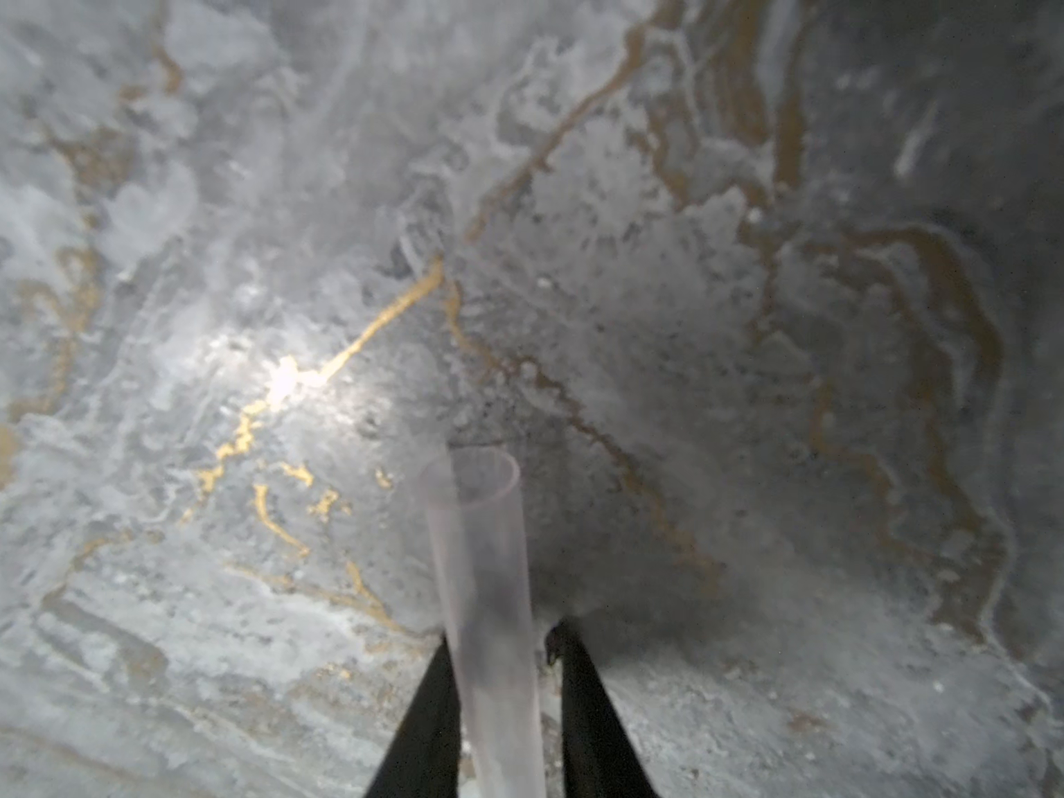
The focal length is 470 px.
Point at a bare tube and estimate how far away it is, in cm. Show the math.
Location: (481, 659)
Endpoints: (449, 645), (533, 637)
Size in the image = √((533 - 449)² + (645 - 637)²) = 84 px
True size ≈ 1.5 cm
Distance = focal length · true size / size in the image = 470 · 1.5 / 84 = 8.4 cm
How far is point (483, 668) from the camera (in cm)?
8.3
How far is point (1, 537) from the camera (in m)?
0.083
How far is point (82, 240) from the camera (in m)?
0.062
